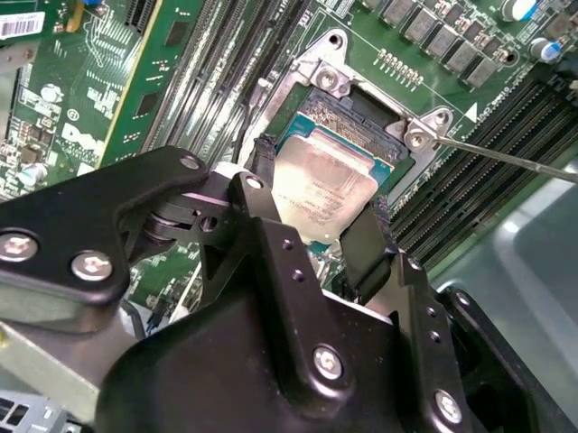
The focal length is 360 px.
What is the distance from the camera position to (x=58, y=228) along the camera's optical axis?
0.209 ft

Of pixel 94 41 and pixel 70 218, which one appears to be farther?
pixel 94 41

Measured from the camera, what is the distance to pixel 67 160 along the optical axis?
0.17m

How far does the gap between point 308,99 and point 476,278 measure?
0.12 metres

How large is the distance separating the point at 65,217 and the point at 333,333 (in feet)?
0.18

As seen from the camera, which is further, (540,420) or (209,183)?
(209,183)

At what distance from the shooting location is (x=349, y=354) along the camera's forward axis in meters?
0.07

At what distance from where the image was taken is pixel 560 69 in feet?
0.42

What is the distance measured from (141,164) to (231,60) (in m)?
0.07

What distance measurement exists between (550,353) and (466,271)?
0.06 metres

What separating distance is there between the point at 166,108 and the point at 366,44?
0.09 meters

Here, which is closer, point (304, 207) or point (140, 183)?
point (140, 183)

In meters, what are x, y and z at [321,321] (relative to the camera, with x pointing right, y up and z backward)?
(0.007, -0.021, -0.070)

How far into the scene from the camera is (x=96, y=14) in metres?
0.14

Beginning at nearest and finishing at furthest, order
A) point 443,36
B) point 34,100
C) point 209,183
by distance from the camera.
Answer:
1. point 209,183
2. point 443,36
3. point 34,100

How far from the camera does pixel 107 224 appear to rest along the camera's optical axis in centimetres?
7.0

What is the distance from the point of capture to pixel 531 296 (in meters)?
0.15

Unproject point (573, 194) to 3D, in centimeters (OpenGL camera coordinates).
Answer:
(12.7, 0.9, -15.8)

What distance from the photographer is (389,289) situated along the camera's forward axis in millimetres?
111

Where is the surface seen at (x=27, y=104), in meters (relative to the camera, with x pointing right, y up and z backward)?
(-0.117, 0.050, -0.159)

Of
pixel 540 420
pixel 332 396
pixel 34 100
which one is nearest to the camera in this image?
pixel 332 396

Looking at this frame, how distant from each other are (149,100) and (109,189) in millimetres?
73

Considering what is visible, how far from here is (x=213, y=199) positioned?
0.338 feet
